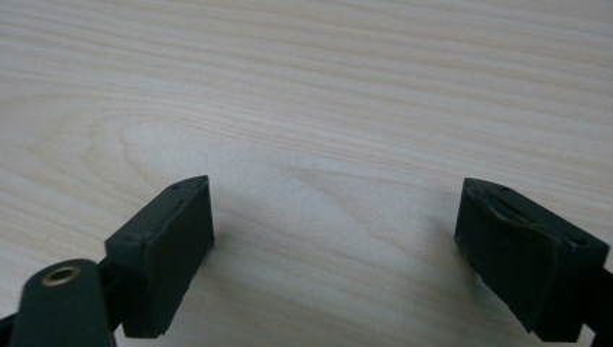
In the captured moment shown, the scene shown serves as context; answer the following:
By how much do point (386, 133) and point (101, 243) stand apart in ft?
0.359

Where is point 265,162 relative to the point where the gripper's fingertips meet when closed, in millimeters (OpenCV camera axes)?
(-24, -10, 6)

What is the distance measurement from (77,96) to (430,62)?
0.155 meters

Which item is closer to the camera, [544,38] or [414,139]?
[414,139]

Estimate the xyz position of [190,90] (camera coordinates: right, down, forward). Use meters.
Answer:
(-0.050, -0.035, 0.134)

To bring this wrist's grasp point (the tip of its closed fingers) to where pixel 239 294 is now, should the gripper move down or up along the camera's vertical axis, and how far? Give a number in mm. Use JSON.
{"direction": "down", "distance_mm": 31}

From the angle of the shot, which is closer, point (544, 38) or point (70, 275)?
point (70, 275)

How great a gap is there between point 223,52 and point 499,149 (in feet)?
0.408

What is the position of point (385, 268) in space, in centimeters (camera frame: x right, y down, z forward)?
(2.5, 3.0, 10.1)

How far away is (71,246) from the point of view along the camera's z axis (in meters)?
0.104

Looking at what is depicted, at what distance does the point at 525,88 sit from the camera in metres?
0.134

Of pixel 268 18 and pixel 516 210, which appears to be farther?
pixel 268 18

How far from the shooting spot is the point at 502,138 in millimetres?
123

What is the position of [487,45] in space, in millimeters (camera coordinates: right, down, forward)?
(85, -60, 146)

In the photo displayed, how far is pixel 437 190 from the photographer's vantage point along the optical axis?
0.371 ft

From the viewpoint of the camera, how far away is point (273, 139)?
123 millimetres

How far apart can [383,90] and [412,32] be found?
40mm

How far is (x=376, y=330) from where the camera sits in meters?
0.092

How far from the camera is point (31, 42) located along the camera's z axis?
0.149 metres

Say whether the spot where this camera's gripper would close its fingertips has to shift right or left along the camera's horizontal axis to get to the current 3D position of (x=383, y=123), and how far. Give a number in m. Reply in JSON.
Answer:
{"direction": "right", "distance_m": 0.022}

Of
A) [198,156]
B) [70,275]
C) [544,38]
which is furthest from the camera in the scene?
[544,38]

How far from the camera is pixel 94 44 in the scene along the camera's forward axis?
14.8 cm

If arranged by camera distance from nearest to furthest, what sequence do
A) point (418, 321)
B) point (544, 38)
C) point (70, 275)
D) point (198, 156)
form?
point (70, 275), point (418, 321), point (198, 156), point (544, 38)

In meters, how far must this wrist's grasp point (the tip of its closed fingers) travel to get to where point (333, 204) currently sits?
0.005

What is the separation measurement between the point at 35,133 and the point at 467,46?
190 millimetres

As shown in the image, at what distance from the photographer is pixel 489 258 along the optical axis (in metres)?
0.076
